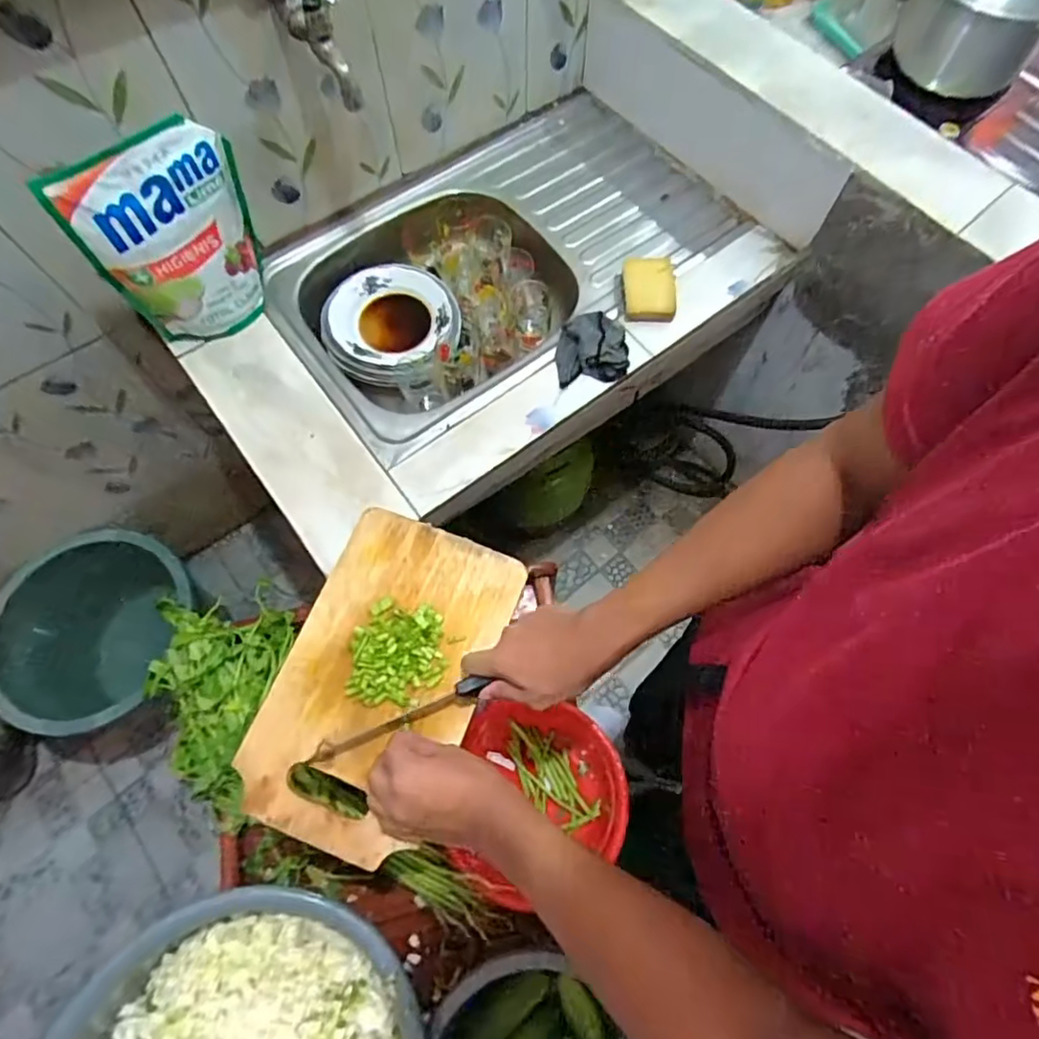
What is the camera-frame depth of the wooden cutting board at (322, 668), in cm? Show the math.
Opposite edges: (448, 533), (306, 844)
True size across the line of sight ~ 31.8 cm
Apparent size = sqrt((448 - 306)**2 + (844 - 533)**2) = 342 px
Focal length ~ 620 px
Distance = focal length * true size / apparent size = 620 * 31.8 / 342 = 57.6 cm
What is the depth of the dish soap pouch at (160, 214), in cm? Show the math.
Opposite edges: (126, 138), (217, 339)
True size across the line of sight ~ 26.9 cm
Apparent size = sqrt((217 - 126)**2 + (339 - 138)**2) = 221 px
Distance = focal length * true size / apparent size = 620 * 26.9 / 221 = 75.5 cm
